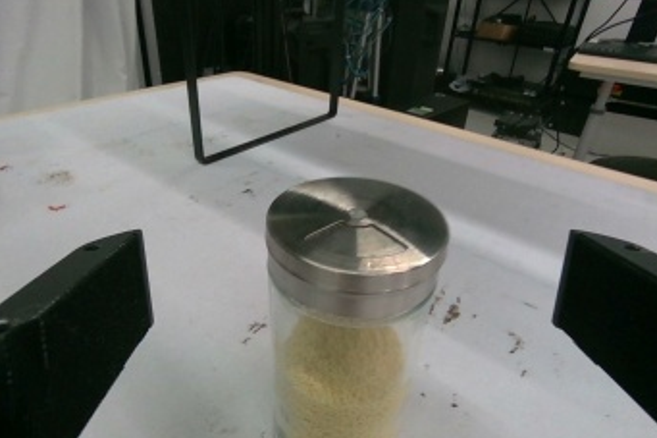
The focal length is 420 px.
**Give me the range from the camera to the brushed metal lid.**
Approximately 4.2 in

**Let's figure out how wide the brushed metal lid is.**
Approximately 1.7 in

